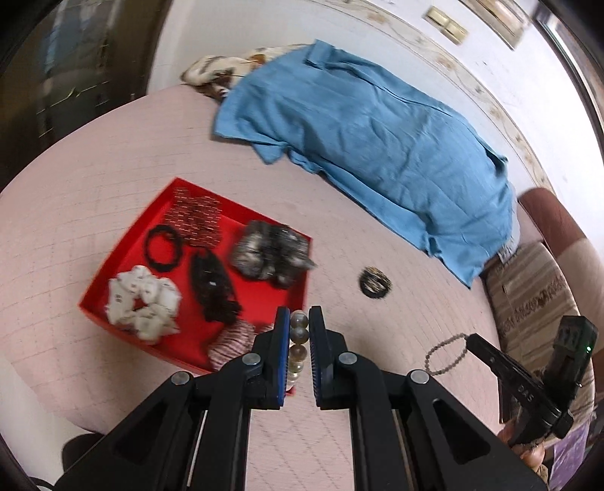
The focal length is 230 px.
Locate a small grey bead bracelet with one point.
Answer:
(443,352)

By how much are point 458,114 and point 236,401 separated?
0.982 meters

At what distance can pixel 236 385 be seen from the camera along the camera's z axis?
65 mm

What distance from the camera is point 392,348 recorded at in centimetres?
34.8

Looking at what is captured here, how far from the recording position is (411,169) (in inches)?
20.75

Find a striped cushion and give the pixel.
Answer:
[528, 298]

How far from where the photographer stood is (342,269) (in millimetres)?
401

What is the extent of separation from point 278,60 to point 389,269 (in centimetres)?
67.7

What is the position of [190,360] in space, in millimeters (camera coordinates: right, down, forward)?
(-112, 110, 202)

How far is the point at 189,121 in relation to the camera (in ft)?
1.503

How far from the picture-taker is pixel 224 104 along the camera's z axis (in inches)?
18.47

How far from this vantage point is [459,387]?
0.353m

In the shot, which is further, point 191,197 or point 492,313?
point 492,313

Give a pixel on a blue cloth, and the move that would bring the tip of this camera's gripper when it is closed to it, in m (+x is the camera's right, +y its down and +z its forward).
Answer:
[369,133], offset (0.178, -0.343, 0.390)

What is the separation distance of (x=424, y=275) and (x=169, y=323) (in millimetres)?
552

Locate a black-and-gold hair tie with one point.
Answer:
(374, 283)

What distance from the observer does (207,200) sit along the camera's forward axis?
0.303m

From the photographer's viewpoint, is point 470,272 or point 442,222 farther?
point 470,272

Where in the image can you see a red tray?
(113, 281)

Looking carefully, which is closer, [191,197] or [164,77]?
[191,197]

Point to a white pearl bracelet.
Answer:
(298, 340)

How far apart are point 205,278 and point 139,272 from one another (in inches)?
2.95

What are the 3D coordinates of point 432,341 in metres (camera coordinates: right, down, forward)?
(0.274, 0.183, 0.402)
